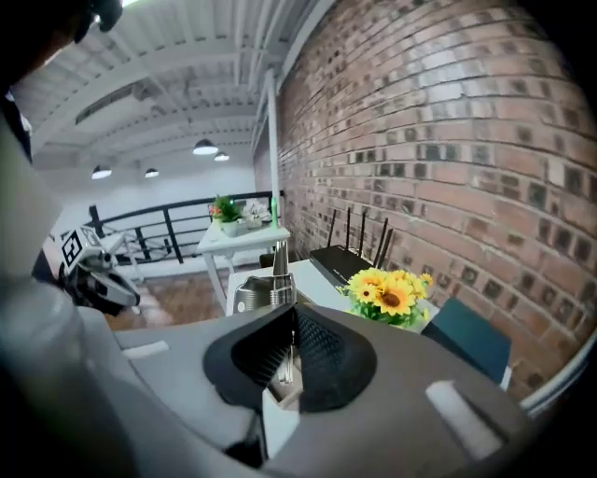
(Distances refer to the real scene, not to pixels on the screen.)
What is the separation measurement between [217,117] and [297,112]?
2.421 metres

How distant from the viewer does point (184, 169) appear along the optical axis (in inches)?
139.67

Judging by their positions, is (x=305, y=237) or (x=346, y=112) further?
(x=305, y=237)

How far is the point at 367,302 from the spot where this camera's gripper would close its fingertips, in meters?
0.215

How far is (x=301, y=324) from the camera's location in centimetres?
9.3

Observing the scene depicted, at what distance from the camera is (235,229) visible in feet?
2.967

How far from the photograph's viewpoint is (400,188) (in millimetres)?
414

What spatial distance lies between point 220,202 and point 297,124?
970mm

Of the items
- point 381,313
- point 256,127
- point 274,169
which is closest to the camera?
point 381,313

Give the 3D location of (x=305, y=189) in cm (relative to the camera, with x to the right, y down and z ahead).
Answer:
(6.7, -39.1, 116.4)

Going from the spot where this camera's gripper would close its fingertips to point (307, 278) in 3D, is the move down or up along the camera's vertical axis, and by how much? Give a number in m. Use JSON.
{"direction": "down", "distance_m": 0.105}

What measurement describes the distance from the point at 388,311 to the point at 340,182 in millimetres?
682

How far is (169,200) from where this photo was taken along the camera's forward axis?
11.954 feet

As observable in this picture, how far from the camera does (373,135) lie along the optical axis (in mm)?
458

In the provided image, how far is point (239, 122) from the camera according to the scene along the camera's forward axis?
10.041 ft

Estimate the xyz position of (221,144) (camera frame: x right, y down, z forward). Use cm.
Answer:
(-244.6, -295.0, 374.8)

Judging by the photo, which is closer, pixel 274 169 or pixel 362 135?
pixel 362 135

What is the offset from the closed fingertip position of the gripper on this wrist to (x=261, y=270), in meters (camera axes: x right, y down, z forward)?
(-0.141, 0.088, 0.455)

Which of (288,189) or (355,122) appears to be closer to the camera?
(355,122)

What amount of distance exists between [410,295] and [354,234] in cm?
49.8

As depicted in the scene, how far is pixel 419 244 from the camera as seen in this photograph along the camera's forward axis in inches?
14.91

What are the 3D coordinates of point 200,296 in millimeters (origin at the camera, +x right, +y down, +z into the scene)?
(-1097, 681, 1332)

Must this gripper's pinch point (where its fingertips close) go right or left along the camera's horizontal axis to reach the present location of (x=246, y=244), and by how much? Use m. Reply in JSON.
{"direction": "left", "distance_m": 0.310}

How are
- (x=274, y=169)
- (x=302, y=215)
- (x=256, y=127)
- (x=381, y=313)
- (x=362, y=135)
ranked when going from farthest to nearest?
(x=256, y=127)
(x=274, y=169)
(x=302, y=215)
(x=362, y=135)
(x=381, y=313)

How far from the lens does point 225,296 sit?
94.1 centimetres

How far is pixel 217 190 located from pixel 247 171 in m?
1.222

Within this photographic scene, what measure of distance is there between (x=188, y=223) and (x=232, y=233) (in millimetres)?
1381
